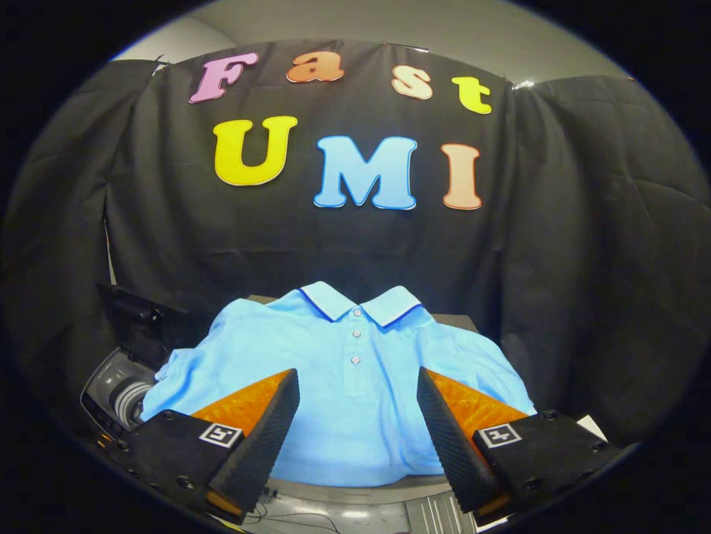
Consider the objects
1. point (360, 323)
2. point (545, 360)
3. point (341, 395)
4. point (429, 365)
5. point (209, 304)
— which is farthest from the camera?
point (209, 304)

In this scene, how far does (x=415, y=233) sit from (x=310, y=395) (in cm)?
77.2

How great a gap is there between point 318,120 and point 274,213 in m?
0.425

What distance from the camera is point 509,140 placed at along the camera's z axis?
73.0 centimetres

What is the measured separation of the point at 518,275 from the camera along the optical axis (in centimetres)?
75.2

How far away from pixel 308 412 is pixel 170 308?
299mm

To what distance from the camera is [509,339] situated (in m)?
0.754

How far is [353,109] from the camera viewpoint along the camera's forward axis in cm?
73.0

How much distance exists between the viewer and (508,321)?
774 mm

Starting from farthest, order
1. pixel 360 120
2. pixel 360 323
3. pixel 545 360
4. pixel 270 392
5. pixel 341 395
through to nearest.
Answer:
pixel 360 120 > pixel 545 360 > pixel 360 323 > pixel 341 395 > pixel 270 392

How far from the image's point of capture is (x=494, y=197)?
2.671ft

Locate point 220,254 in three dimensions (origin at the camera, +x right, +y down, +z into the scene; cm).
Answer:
(-51.2, -6.1, 84.6)

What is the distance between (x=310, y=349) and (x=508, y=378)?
211 millimetres

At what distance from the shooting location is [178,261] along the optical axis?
797mm

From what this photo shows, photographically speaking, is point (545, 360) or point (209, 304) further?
point (209, 304)

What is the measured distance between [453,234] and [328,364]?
78.3cm

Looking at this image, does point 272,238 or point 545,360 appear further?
point 272,238

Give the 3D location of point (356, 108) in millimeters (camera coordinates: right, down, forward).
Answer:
(-5, -662, 728)

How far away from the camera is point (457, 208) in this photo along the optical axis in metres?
0.834

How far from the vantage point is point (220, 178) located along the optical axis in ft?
2.537

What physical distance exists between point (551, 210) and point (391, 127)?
634 millimetres

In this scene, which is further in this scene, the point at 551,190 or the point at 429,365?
the point at 551,190

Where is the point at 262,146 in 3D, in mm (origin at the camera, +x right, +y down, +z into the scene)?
(-342, -502, 762)
